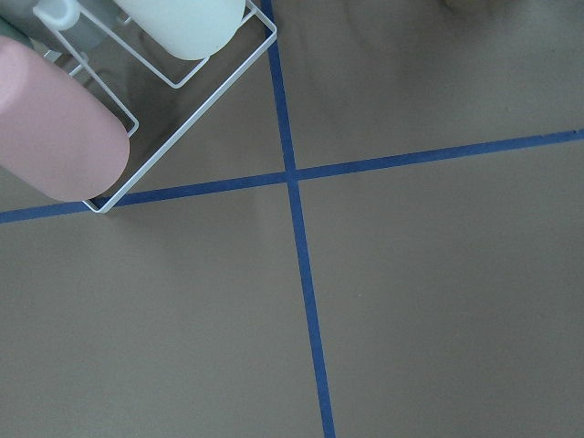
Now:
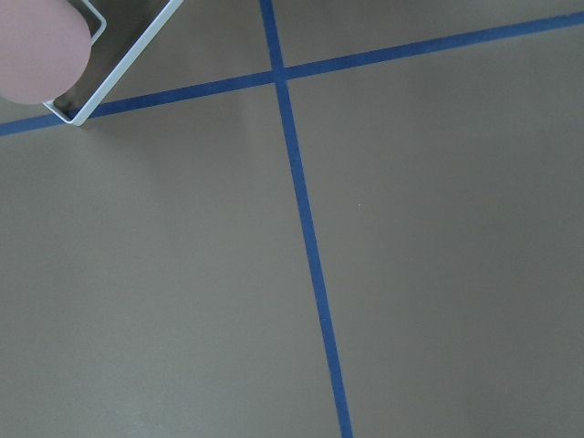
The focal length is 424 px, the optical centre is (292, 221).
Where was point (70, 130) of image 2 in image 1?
[95, 217]
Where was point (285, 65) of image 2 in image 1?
[296, 167]
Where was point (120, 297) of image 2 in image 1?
[130, 377]
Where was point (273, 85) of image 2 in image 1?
[285, 184]
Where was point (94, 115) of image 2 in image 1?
[119, 204]
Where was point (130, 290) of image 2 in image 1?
[140, 370]
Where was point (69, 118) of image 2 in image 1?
[97, 207]
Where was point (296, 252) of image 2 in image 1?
[300, 337]
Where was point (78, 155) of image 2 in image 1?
[101, 240]
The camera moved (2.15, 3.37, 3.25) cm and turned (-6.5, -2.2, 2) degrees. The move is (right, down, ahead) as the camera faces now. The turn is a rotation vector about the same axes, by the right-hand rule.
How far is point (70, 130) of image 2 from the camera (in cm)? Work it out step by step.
Same point in image 1: (95, 217)
Lens distortion: small
Without the rotation = (95, 217) rotated by (6.5, 2.2, -2) degrees = (112, 176)
Parallax in y = 176 - 130 = 46 px
Pixels from centre = 176 - 221 = -45 px
Depth = (focal length · move down - pixels from centre · move ahead) / parallax = (424 · 3.37 - (-45) · 3.25) / 46 = (1428.88 - (-146.25)) / 46 = 1575.13 / 46 = 34.2 cm
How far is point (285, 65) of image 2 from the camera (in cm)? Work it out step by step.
Same point in image 1: (296, 167)
Lens distortion: small
Without the rotation = (296, 167) rotated by (6.5, 2.2, -2) degrees = (310, 117)
Parallax in y = 117 - 65 = 52 px
Pixels from centre = 117 - 221 = -104 px
Depth = (focal length · move down - pixels from centre · move ahead) / parallax = (424 · 3.37 - (-104) · 3.25) / 52 = (1428.88 - (-338)) / 52 = 1766.88 / 52 = 34.0 cm
